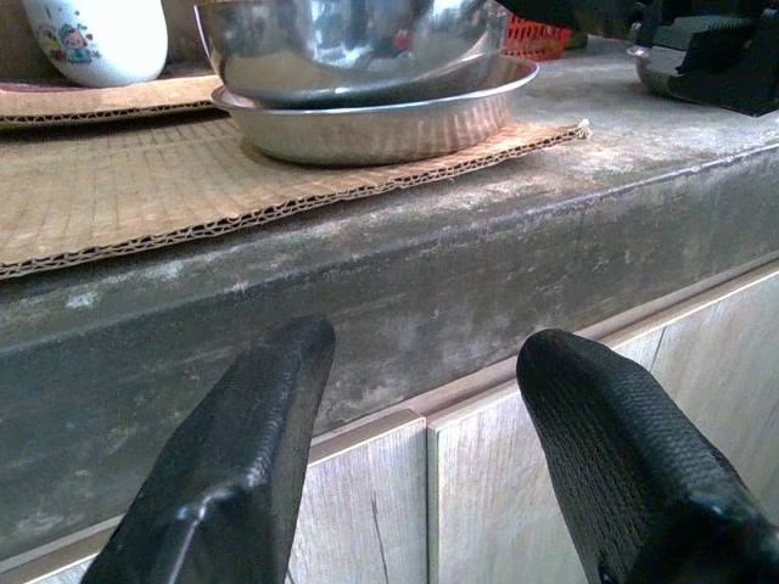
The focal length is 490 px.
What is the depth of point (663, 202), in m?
0.224
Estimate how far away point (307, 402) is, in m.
0.078
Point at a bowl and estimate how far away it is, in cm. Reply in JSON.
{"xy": [287, 54], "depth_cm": 19.3}
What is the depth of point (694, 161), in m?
0.232
